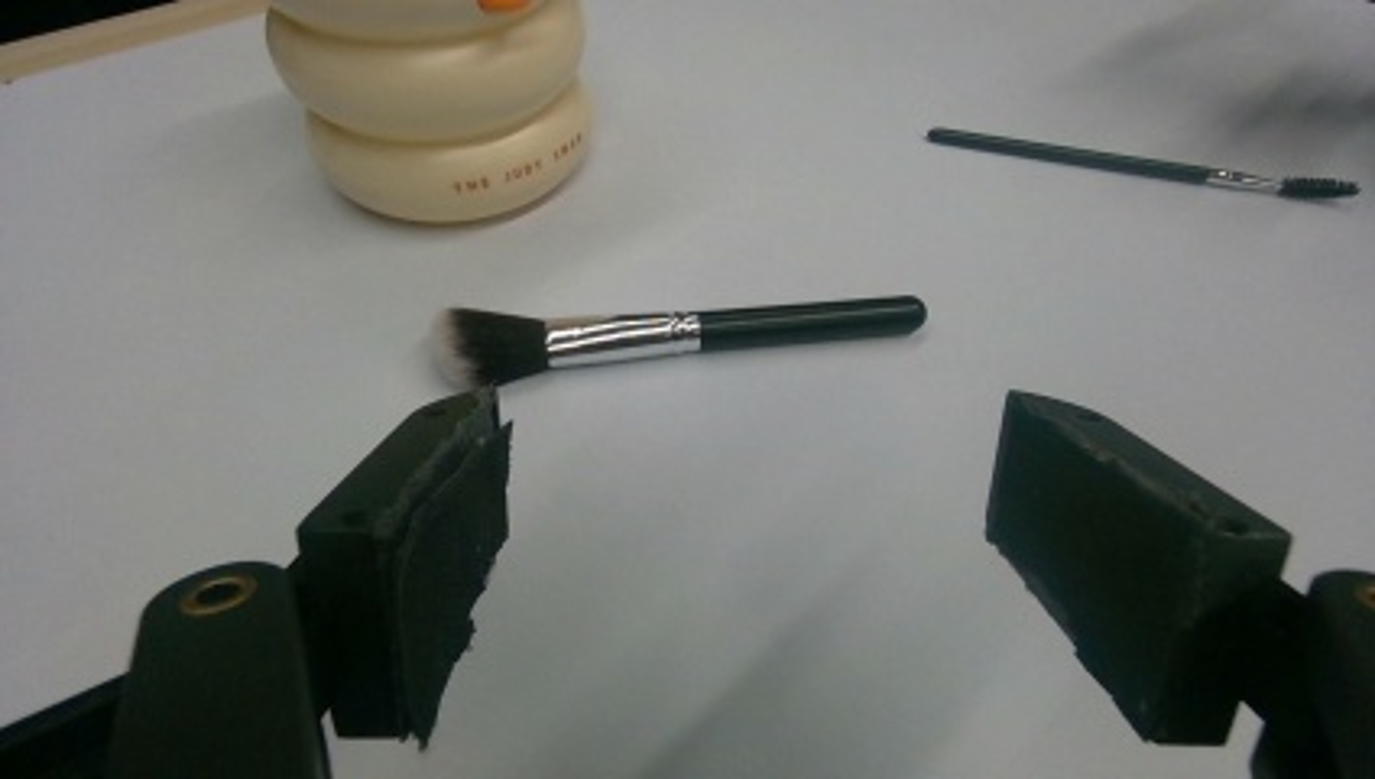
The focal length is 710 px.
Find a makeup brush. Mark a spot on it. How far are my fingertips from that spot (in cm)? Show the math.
Where the fingertips would meet: pixel (747, 436), depth: about 11.4 cm
Makeup brush: pixel (494, 348), depth: about 20.3 cm
Forward = object depth - fingertip depth = 20.3 - 11.4 = 8.9 cm
Right of the fingertips: about -6.5 cm
Down from the fingertips: about -1.9 cm
Straight-line distance = sqrt(forward^2 + right^2 + down^2) = sqrt(8.9^2 + (-6.5)^2 + (-1.9)^2) = 11.2 cm
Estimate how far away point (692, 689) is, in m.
0.159
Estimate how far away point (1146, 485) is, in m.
0.072
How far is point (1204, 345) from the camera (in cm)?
23.5
